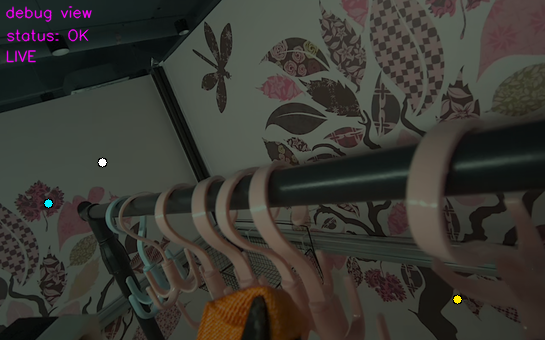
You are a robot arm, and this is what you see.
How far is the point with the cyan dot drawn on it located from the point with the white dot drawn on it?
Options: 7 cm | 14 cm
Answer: 14 cm
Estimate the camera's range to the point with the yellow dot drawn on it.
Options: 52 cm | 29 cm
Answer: 52 cm
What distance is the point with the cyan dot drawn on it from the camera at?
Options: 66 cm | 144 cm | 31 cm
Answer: 66 cm
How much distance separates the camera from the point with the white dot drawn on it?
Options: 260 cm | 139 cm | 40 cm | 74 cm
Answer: 74 cm
